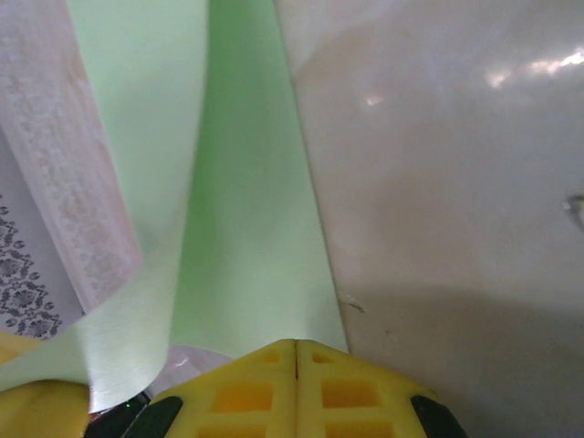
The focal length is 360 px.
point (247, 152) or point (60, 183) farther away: Point (60, 183)
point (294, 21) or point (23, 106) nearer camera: Point (294, 21)
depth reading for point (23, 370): 7.0 centimetres
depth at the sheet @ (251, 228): 9.5 centimetres
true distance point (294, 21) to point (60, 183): 31.9 centimetres
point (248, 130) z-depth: 8.2 centimetres
